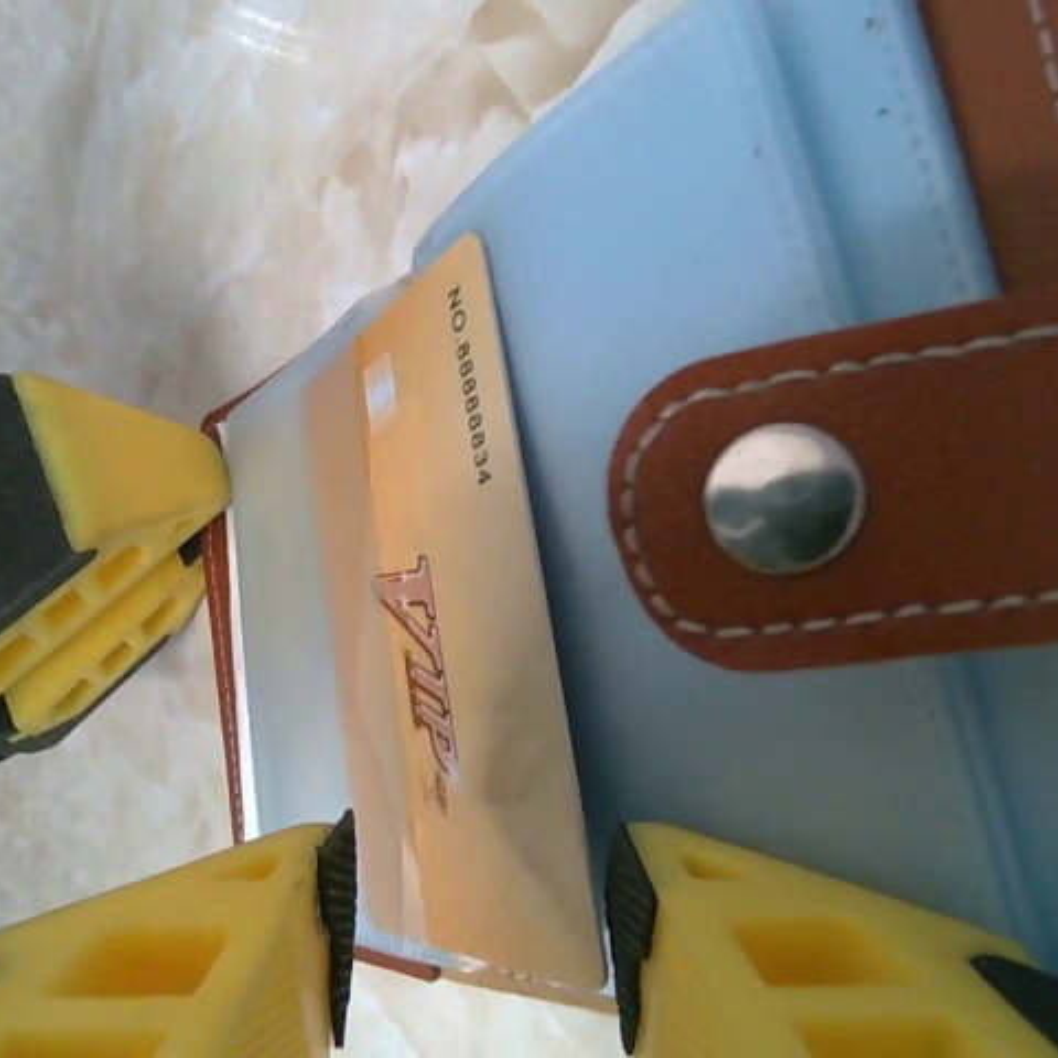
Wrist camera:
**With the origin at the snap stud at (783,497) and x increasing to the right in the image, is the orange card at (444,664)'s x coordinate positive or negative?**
Negative.

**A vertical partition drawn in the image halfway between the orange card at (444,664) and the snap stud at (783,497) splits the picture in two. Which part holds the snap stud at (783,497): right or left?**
Right.

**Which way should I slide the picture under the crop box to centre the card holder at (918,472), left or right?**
Left.

